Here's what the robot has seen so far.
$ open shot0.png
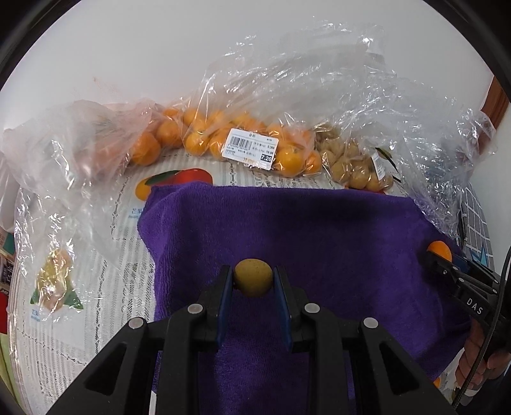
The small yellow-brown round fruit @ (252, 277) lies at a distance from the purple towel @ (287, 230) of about 72 millimetres.
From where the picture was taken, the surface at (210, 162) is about 217 millimetres away.
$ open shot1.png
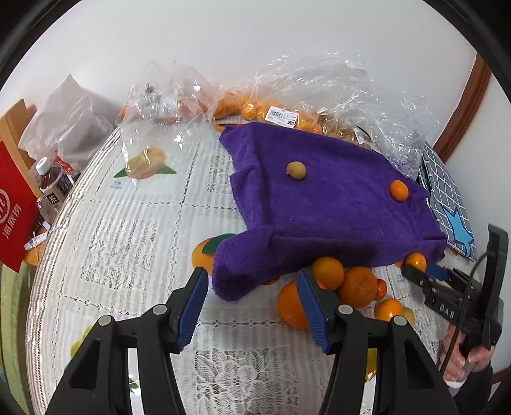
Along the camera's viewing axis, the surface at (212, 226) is 193 millimetres out.
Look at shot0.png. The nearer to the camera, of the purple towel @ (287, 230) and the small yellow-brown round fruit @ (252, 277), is the small yellow-brown round fruit.
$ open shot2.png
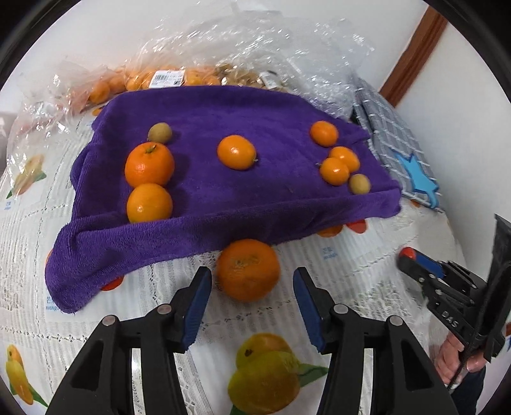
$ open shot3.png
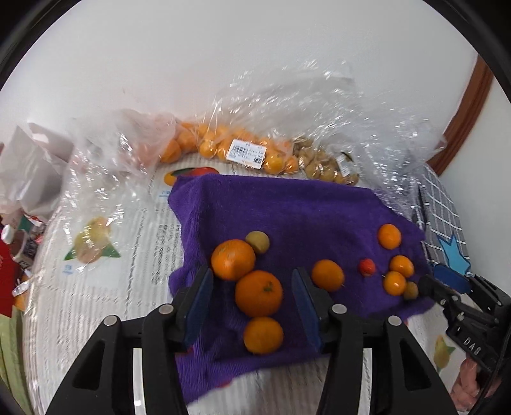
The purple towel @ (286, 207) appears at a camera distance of 264 millimetres.
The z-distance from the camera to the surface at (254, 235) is 206 millimetres.
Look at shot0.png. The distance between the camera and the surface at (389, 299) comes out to 147 millimetres.
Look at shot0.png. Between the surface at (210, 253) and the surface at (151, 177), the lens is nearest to the surface at (210, 253).
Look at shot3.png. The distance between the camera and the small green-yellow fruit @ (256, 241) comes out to 202 millimetres.
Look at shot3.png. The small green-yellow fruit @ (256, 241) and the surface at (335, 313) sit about 136 millimetres from each other.
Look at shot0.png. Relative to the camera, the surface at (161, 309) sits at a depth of 96 millimetres.
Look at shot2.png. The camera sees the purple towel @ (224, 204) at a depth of 161 millimetres.
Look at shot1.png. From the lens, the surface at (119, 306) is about 129 millimetres away.
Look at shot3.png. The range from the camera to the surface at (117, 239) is 192 millimetres.
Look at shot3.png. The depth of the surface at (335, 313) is 71 millimetres.
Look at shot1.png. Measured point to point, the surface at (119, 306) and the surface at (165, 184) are 147 millimetres apart.
